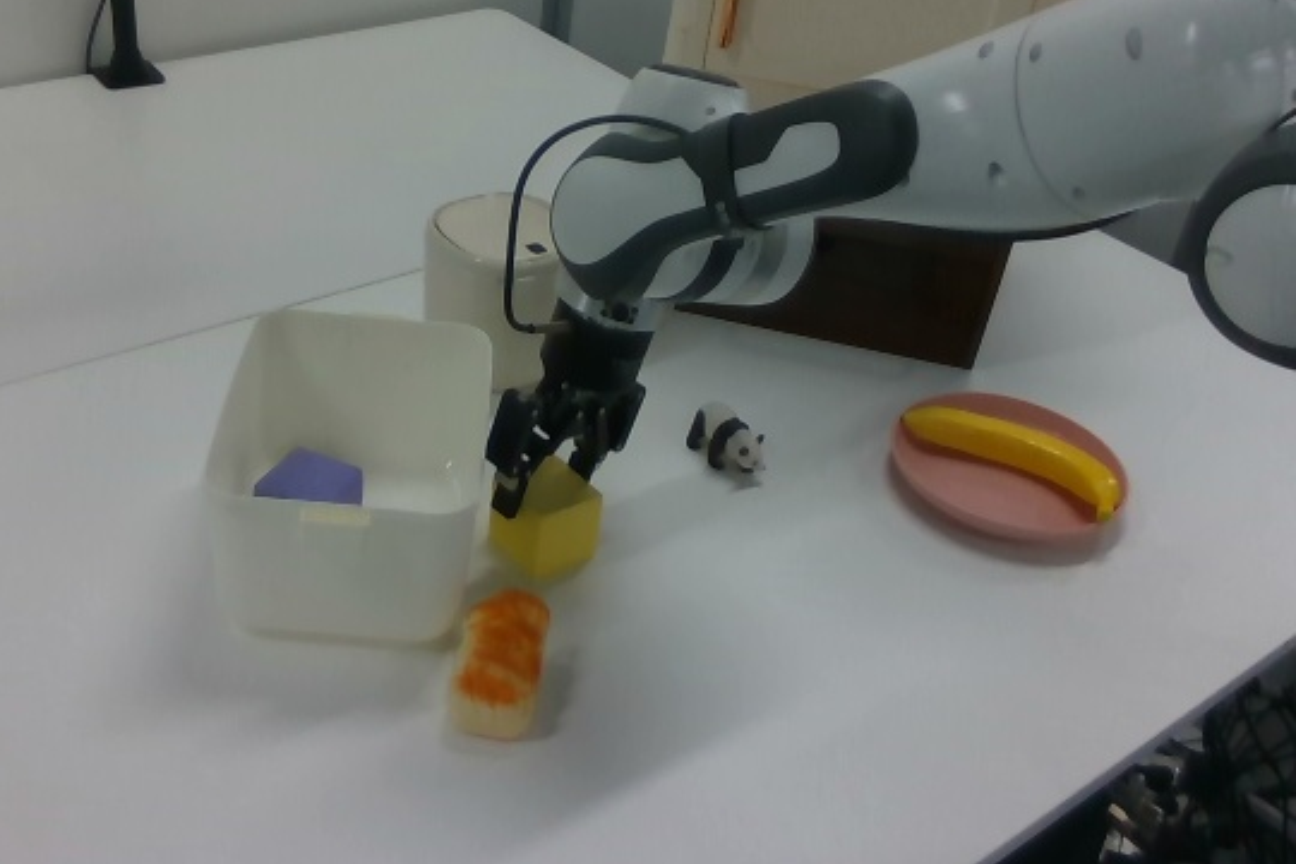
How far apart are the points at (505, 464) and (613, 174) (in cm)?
26.7
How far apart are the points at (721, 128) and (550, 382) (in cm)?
29.3
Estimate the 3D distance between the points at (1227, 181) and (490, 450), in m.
0.57
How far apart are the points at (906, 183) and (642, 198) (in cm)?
16.1
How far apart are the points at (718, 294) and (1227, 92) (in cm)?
34.1
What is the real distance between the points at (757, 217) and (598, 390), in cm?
27.7
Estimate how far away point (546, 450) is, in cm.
105.9
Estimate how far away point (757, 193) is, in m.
0.79
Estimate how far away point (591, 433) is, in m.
1.12
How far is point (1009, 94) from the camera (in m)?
0.71
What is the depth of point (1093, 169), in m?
0.70
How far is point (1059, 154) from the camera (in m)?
0.70
